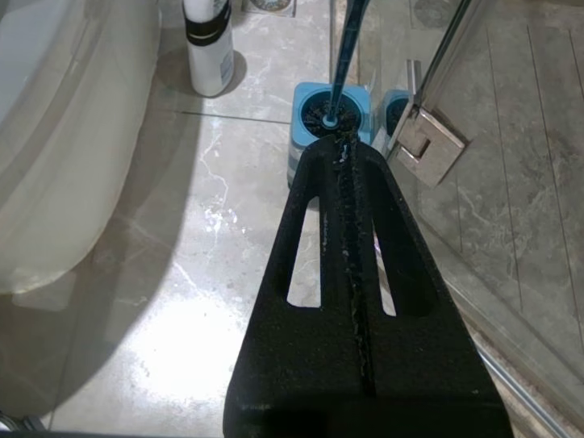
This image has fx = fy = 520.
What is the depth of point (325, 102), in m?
0.72
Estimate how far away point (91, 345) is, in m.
0.70
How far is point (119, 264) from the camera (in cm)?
74.6
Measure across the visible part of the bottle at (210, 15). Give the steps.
True span ≈ 6.5 cm
Endpoints: (185, 17), (229, 14)
Span in the image = √((229 − 185)² + (17 − 14)²) = 44 px
